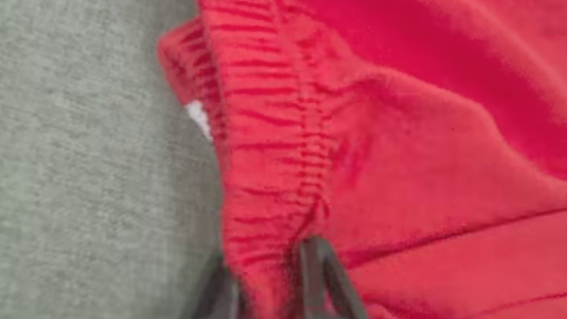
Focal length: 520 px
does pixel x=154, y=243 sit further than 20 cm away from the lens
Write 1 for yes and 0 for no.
0
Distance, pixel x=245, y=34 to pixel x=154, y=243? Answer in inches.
about 1.8 in
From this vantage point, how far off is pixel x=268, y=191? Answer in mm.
about 98 mm
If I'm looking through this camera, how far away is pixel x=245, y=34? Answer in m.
about 0.108 m
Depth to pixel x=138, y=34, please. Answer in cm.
about 10.9 cm
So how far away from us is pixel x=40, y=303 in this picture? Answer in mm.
about 79 mm
